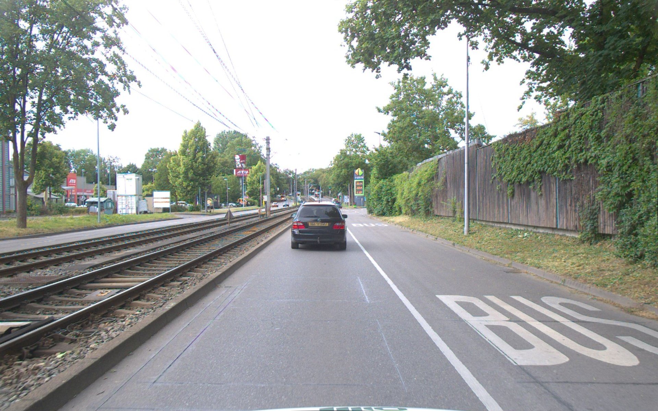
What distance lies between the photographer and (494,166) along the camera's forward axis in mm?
20817

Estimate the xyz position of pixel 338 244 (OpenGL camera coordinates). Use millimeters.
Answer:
(124, -1278, -17476)

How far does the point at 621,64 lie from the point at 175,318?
1388cm

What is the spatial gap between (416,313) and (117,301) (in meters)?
4.16

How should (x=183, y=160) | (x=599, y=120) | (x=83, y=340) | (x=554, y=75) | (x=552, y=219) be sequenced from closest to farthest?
(x=83, y=340), (x=599, y=120), (x=552, y=219), (x=554, y=75), (x=183, y=160)

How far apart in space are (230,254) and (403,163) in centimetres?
3489

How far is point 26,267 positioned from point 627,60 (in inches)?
612

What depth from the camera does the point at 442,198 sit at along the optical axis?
29.7 m

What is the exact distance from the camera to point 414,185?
35.1 metres

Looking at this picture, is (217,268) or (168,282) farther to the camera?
(217,268)

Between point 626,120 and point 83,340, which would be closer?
point 83,340

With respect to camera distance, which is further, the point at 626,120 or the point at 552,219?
the point at 552,219

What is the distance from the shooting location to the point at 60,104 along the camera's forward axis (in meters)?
30.4

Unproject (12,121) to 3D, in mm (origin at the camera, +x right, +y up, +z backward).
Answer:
(-16274, 3898, -27969)

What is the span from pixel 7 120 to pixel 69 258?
17.5 metres

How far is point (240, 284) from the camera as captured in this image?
996 cm

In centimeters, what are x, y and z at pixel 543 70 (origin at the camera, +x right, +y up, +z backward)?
(669, 402, -1772)

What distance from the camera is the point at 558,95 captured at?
16.6 m

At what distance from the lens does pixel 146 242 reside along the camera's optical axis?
2007cm

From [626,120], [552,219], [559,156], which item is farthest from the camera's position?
[552,219]

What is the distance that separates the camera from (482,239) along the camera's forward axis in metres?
18.7

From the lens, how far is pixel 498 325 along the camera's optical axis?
22.6 ft

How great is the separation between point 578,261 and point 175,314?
8.49 m
